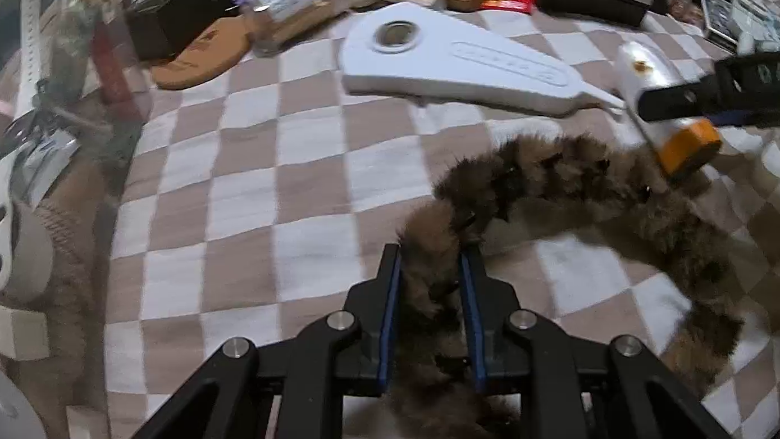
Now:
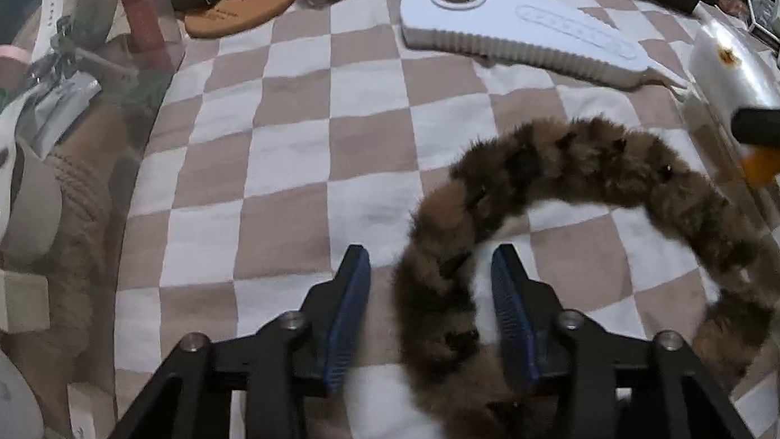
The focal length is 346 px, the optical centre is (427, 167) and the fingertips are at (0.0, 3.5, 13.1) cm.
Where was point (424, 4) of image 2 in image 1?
[362, 50]
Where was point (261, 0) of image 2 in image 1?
[219, 51]
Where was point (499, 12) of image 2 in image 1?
[432, 51]
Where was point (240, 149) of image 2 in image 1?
[201, 197]
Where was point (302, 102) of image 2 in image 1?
[253, 151]
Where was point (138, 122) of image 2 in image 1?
[114, 174]
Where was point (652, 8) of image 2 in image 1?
[596, 27]
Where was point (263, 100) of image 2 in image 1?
[219, 151]
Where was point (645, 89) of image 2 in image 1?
[579, 114]
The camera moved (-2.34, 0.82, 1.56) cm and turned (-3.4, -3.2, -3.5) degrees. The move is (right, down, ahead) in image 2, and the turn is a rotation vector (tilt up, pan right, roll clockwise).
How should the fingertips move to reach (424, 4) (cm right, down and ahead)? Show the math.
Match in image 1: (362, 50)
Lens distortion: too large to triangulate
Depth ≈ 19.4 cm
Right of the camera ≈ -0.2 cm
Down from the camera ≈ -9.9 cm
From the fingertips = (right, down, depth) - fingertips = (-0.2, -9.9, 19.4) - (0.0, 3.5, 13.1) = (-0.2, -13.4, 6.3) cm
Would the fingertips close on that exact spot? no
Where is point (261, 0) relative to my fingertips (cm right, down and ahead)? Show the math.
Match in image 1: (219, 51)
Lens distortion: too large to triangulate
Depth ≈ 21.3 cm
Right of the camera ≈ -12.3 cm
Down from the camera ≈ -12.3 cm
From the fingertips = (right, down, depth) - fingertips = (-12.3, -12.3, 21.3) - (0.0, 3.5, 13.1) = (-12.3, -15.8, 8.2) cm
Would the fingertips close on that exact spot? no
